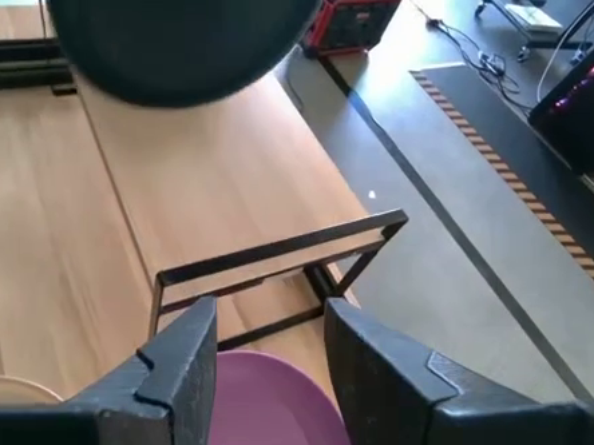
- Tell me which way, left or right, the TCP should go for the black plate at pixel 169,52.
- left
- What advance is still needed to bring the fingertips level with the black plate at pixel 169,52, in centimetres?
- 24.7 centimeters
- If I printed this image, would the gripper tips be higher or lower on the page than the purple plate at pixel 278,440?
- higher
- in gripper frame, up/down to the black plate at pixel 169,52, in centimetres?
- up 7.4 centimeters
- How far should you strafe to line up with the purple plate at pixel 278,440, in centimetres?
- right 2.8 centimeters
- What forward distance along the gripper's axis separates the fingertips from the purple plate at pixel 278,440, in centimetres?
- 20.9 centimeters
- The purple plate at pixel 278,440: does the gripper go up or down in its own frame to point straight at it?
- down
